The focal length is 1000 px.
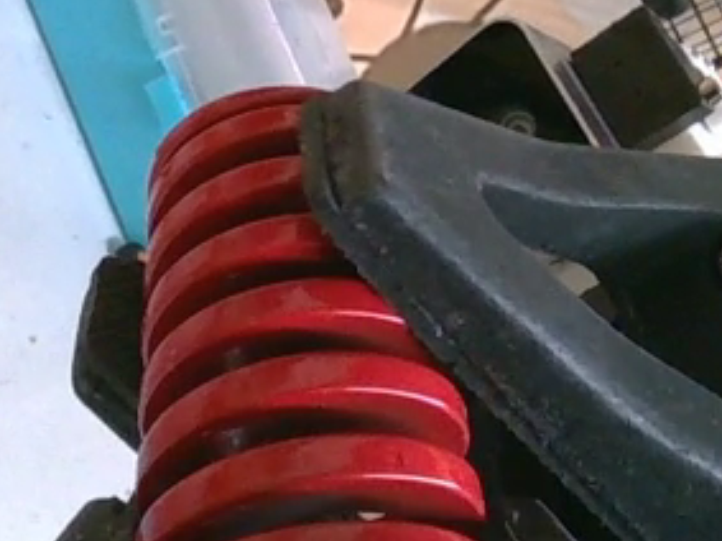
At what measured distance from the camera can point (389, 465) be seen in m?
0.081

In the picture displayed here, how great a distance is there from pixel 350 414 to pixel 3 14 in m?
0.518

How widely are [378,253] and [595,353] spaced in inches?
0.73

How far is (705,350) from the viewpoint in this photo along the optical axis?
0.367 ft

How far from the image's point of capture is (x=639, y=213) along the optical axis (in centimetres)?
10.1

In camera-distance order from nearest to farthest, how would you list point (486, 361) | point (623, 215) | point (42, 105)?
point (486, 361) < point (623, 215) < point (42, 105)

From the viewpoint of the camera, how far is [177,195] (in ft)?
0.346

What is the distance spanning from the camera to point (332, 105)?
0.081 m

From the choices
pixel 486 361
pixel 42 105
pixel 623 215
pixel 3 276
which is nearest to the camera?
pixel 486 361

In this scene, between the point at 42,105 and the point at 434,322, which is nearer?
the point at 434,322

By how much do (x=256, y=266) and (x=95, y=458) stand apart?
411 mm

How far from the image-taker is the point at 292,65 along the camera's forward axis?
1.763 feet

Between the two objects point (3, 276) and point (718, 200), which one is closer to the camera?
point (718, 200)

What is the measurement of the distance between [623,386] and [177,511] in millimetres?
37

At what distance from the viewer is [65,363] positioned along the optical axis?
48.2 centimetres

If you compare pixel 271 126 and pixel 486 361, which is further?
pixel 271 126

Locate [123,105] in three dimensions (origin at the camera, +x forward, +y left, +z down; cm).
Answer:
(55.1, 13.4, -9.3)

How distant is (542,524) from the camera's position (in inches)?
3.43

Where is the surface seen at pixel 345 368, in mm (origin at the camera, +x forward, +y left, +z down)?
(86, 1, 8)

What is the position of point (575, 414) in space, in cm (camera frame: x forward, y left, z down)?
(7.8, -1.6, 1.1)

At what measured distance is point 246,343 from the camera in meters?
0.091
